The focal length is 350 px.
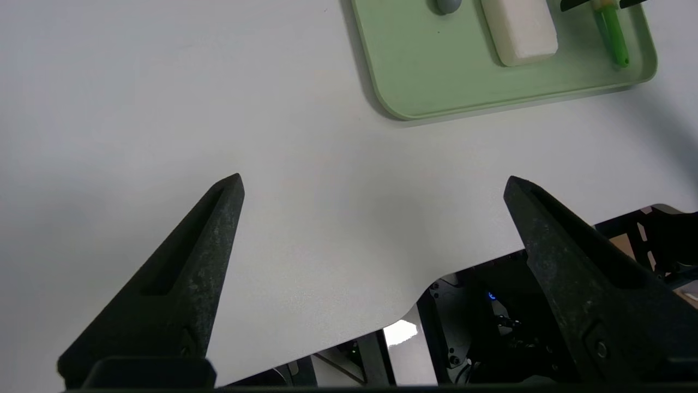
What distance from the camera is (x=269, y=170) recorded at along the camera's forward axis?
283 millimetres

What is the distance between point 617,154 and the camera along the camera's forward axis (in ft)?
1.300

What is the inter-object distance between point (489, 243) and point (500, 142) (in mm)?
102

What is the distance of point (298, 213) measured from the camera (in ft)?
0.936

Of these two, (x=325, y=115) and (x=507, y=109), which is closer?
(x=325, y=115)

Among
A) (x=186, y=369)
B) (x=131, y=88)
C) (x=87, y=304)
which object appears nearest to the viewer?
(x=186, y=369)

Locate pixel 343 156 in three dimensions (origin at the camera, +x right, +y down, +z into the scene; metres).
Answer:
(-0.004, -0.036, 0.303)

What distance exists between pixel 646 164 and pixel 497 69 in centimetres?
22.2

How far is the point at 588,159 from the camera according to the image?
382mm

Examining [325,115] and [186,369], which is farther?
[325,115]

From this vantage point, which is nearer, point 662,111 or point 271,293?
point 271,293

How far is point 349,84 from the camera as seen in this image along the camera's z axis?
1.028 ft

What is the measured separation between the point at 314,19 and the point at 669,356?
12.78 inches

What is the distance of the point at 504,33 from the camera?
34.7 cm

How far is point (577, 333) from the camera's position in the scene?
0.088 metres

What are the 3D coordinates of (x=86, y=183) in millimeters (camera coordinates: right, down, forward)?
(-185, -11, 246)

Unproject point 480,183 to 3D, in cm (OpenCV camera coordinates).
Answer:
(12.7, -1.5, 33.8)

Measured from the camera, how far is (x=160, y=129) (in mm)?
264

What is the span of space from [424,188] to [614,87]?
0.285m

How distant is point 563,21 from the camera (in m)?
0.398

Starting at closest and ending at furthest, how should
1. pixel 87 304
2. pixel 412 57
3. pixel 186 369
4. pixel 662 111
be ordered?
1. pixel 186 369
2. pixel 87 304
3. pixel 412 57
4. pixel 662 111

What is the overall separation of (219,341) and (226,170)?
128 millimetres

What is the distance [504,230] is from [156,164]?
1.016 feet
